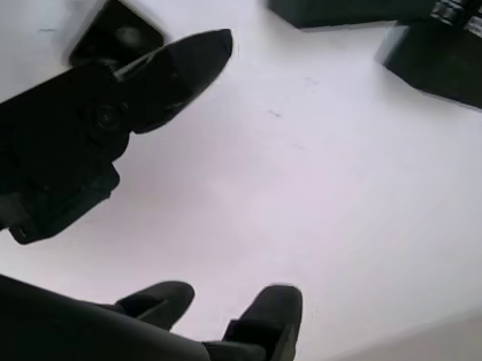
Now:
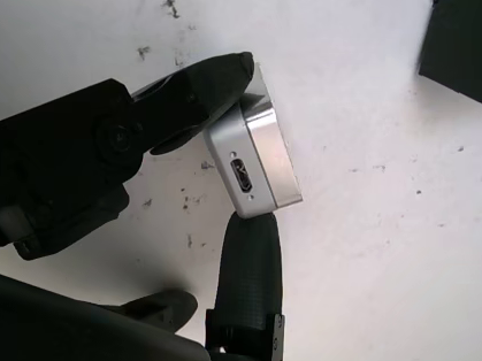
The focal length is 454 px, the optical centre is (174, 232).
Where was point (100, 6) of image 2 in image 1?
out of view
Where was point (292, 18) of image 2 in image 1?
out of view
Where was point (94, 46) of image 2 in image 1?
out of view
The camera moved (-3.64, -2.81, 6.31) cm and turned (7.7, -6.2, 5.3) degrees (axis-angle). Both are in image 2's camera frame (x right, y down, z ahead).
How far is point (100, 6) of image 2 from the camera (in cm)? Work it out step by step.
In image 1: out of view, so can't triangulate
Depth by eye ≈ 13.5 cm
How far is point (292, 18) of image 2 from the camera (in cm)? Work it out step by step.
In image 1: out of view, so can't triangulate
Depth by eye ≈ 14.8 cm
